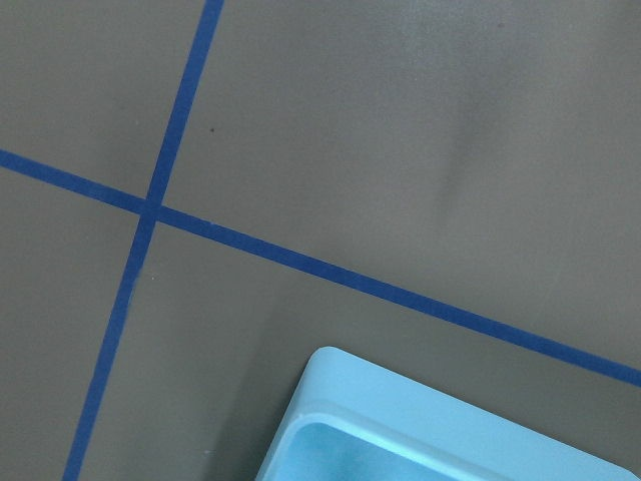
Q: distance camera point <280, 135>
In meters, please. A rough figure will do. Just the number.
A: 0.29
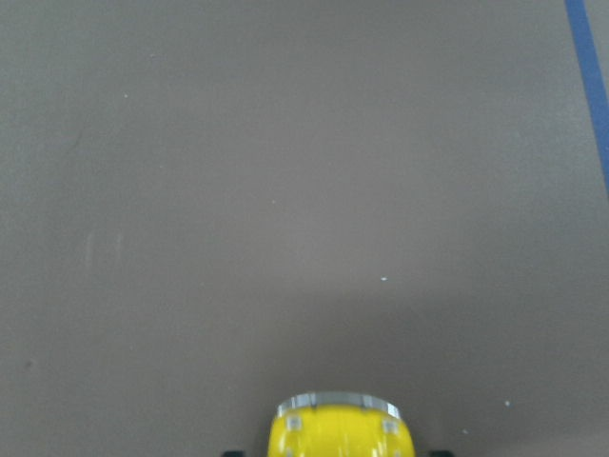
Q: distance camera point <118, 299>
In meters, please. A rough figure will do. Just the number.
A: 0.18
